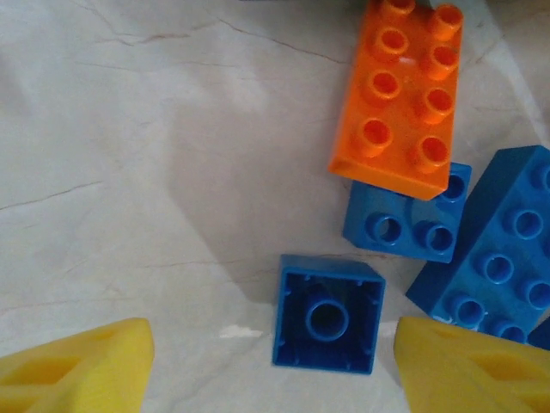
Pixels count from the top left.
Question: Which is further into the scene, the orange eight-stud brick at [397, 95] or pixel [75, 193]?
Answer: Pixel [75, 193].

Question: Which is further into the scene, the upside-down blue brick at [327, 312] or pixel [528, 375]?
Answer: The upside-down blue brick at [327, 312].

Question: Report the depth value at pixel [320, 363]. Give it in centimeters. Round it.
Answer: 11 centimeters.

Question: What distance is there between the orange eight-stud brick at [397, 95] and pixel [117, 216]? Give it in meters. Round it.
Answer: 0.10 meters.

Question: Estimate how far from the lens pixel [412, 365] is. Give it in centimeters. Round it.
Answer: 8 centimeters.

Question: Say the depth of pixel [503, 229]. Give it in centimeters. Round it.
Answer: 10 centimeters.

